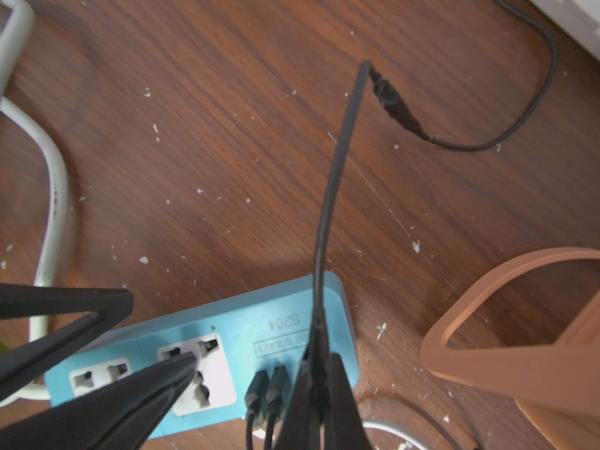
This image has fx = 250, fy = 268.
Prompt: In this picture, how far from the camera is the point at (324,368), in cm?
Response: 8.1

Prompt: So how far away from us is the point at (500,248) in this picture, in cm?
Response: 13.8

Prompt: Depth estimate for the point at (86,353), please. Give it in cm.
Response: 12.9

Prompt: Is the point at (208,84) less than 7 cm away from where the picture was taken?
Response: No

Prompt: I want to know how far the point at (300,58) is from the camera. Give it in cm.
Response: 14.6

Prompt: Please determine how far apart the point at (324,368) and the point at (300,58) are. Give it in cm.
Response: 14.7

